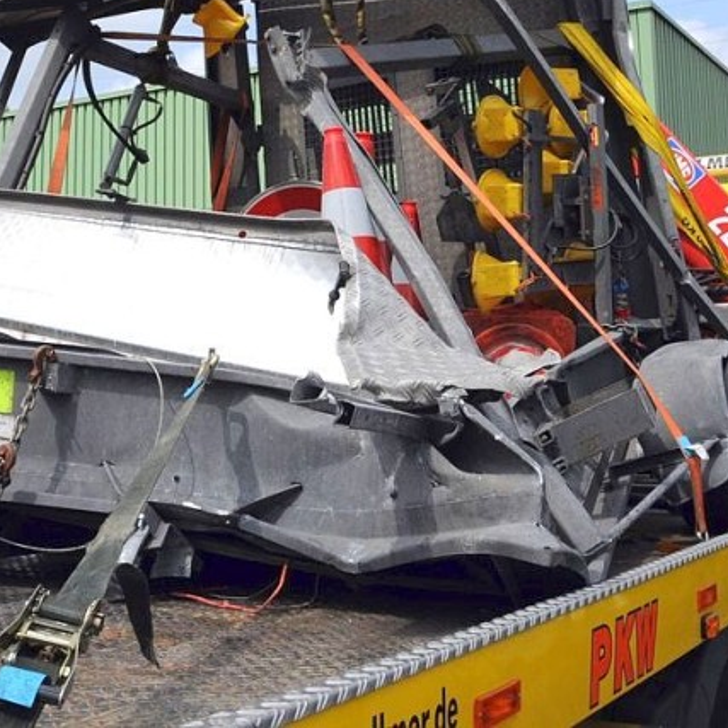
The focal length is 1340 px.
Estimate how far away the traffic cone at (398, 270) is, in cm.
407.8
